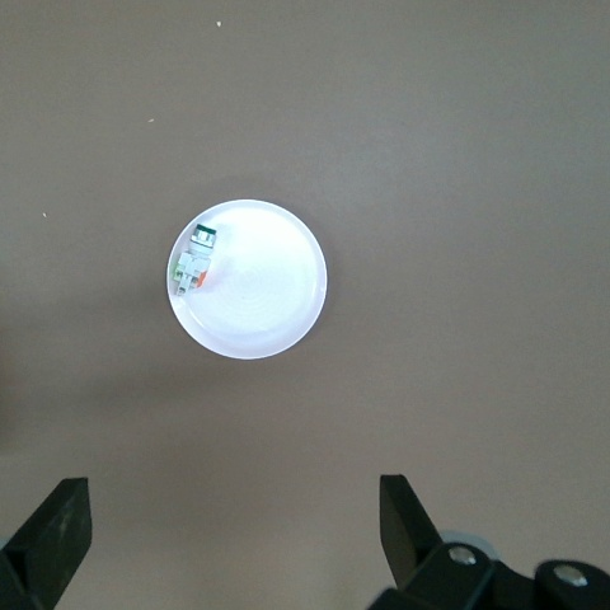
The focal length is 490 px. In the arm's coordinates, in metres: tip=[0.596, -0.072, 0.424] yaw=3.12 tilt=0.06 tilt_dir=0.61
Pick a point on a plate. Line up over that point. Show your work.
Plate: at (259, 298)
Going straight down, the gripper lands at: (271, 303)
Error right in the image ≈ -0.014 m
Error up in the image ≈ 0.007 m
Image right, in the arm's axes = (cos(yaw), sin(yaw)) = (cos(3.12), sin(3.12)) = (-1.000, 0.022)
Image up, in the arm's axes = (-sin(yaw), cos(yaw)) = (-0.022, -1.000)
Move = error right × image right + error up × image up = -0.014 × (-1.000, 0.022) + 0.007 × (-0.022, -1.000) = (0.014, -0.007) m
Target = tip + move = (0.596, -0.072) + (0.014, -0.007) = (0.610, -0.079) m
Length of the move = √(0.014² + (-0.007)²) = 0.016 m
Lined up to begin with (within 0.02 m)? 0.016 < 0.02, so yes
